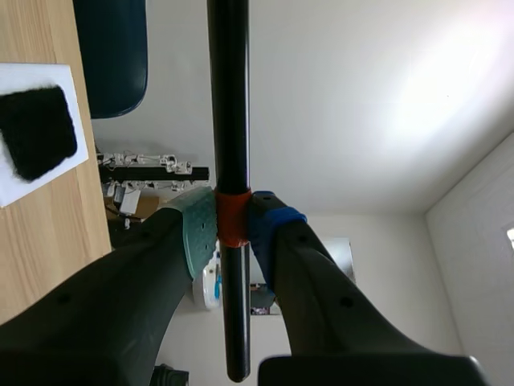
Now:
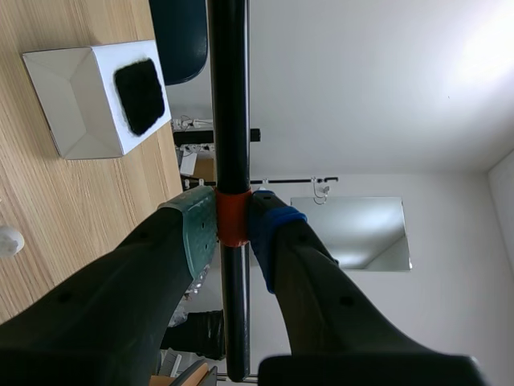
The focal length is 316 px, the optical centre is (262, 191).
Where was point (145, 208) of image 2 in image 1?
[52, 265]
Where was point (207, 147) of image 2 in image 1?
[152, 184]
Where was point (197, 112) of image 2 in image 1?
[141, 148]
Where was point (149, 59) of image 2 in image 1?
[58, 87]
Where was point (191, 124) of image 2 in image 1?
[135, 159]
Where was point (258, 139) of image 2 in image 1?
[206, 178]
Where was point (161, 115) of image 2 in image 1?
[72, 154]
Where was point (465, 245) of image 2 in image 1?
[408, 285]
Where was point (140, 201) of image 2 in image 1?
[43, 256]
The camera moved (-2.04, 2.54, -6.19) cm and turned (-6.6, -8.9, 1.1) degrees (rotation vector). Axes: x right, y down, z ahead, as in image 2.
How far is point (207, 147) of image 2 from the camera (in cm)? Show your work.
Match in image 1: (152, 184)
Lens distortion: small
Corrected for the turn = (152, 184) rotated by (6.6, 8.9, -1.1) degrees = (204, 150)
Shift in x = 204 - 207 = -3 px, too small to triangulate
Estimated depth: about 220.3 cm
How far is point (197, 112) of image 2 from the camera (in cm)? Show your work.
Match in image 1: (141, 148)
Lens distortion: small
Corrected for the turn = (141, 148) rotated by (6.6, 8.9, -1.1) degrees = (192, 115)
Shift in x = 192 - 197 = -5 px, too small to triangulate
Estimated depth: about 206.0 cm
